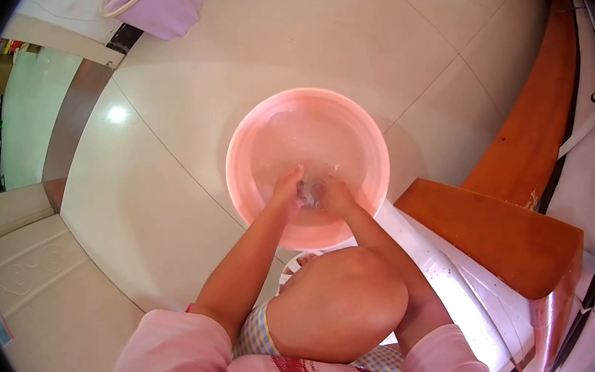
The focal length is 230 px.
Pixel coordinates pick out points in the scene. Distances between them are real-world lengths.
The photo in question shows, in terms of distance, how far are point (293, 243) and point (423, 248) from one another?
1.286ft

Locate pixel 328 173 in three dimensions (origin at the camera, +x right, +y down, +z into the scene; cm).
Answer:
(6.8, -2.8, 48.6)

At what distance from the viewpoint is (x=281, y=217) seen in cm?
39.4

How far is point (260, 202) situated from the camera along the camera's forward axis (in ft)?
1.66

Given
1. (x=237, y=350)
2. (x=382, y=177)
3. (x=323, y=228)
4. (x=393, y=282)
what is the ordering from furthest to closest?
1. (x=323, y=228)
2. (x=382, y=177)
3. (x=237, y=350)
4. (x=393, y=282)

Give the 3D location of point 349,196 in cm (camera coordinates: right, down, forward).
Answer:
(9.7, 2.0, 41.7)

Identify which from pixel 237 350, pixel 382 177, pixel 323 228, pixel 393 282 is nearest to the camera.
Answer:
pixel 393 282

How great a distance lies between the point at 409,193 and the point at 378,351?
0.42 meters

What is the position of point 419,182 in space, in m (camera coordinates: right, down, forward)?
(0.300, -0.010, 0.496)

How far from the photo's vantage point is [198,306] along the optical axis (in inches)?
11.25

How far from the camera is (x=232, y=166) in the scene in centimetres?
44.0

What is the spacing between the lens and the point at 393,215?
54.1 cm

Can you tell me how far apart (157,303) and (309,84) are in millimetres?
847

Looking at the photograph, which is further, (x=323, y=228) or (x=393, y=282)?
(x=323, y=228)

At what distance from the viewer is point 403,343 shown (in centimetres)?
22.0

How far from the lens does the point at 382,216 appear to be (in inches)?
21.13

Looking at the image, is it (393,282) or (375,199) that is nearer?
(393,282)

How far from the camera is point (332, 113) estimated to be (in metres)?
0.44

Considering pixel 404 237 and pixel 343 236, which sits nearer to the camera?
pixel 343 236

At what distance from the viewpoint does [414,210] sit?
0.43 meters

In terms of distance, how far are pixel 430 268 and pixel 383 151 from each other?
42.9 centimetres

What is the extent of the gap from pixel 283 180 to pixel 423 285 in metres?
0.30

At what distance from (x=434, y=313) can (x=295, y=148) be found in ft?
1.34
